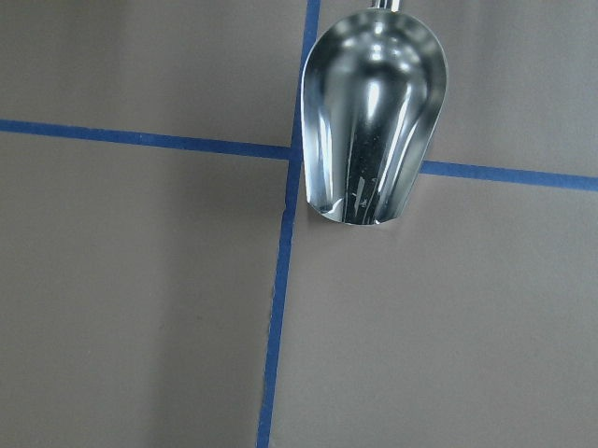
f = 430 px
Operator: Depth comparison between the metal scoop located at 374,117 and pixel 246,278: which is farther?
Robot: Pixel 246,278.
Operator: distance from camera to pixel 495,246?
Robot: Roughly 12.9 inches.
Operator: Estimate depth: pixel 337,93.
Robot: Roughly 11.8 inches.
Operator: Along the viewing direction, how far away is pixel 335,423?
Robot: Roughly 13.4 inches.
